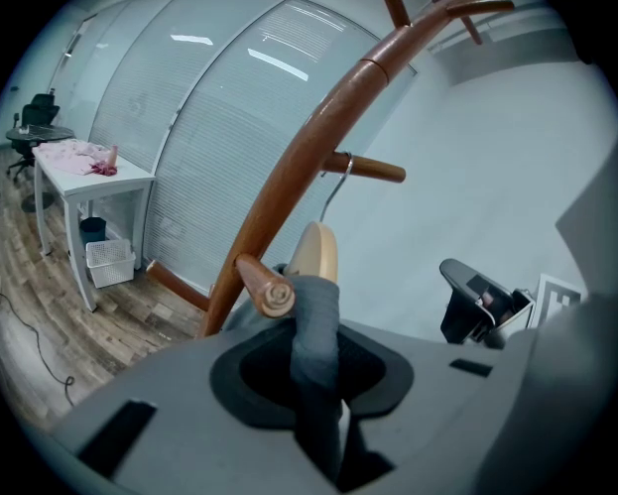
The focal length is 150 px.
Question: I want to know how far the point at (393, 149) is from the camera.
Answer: 78.4 cm

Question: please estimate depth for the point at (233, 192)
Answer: 76.7 cm

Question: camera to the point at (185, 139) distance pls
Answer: 58.4 cm

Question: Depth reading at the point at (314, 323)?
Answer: 8.1 cm

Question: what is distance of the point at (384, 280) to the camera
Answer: 60.8 cm

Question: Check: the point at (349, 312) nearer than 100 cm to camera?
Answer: yep

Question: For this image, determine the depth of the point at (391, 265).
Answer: 61.3 cm

